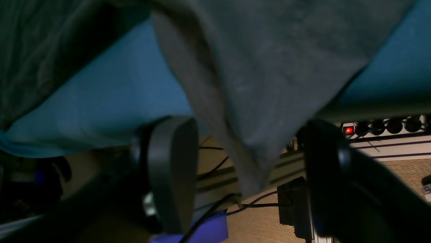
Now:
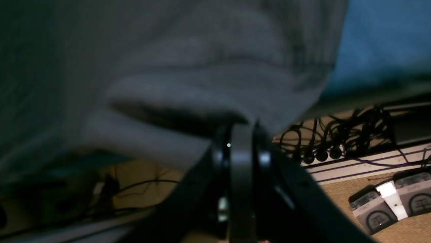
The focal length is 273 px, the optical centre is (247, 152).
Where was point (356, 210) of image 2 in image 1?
[430, 195]
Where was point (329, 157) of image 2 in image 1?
[403, 130]
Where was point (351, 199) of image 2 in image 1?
[425, 181]
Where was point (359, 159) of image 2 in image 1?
out of view
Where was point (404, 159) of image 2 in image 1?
out of view
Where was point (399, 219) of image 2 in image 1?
out of view
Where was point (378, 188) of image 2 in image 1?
out of view
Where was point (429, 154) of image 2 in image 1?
out of view
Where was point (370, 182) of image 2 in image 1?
out of view
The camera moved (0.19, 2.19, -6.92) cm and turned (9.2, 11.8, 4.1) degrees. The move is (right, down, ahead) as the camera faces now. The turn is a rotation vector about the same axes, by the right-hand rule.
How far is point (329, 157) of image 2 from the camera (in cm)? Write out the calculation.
Same point in image 1: (403, 130)
Lens distortion: small
Without the rotation = (403, 130) rotated by (-9.2, -11.8, -4.1) degrees = (335, 166)
Parallax in y = 166 - 157 = 9 px, too small to triangulate
Depth by eye ≈ 84.8 cm
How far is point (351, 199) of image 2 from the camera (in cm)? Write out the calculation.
Same point in image 1: (425, 181)
Lens distortion: small
Without the rotation = (425, 181) rotated by (-9.2, -11.8, -4.1) degrees = (360, 211)
Parallax in y = 211 - 199 = 12 px
Pixels from centre = 211 - 152 = 59 px
Depth = (focal length · move down - pixels from centre · move ahead) / parallax = (273 · 2.19 - 59 · (-6.92)) / 12 = (597.87 - (-408.28)) / 12 = 1006.15 / 12 = 83.8 cm
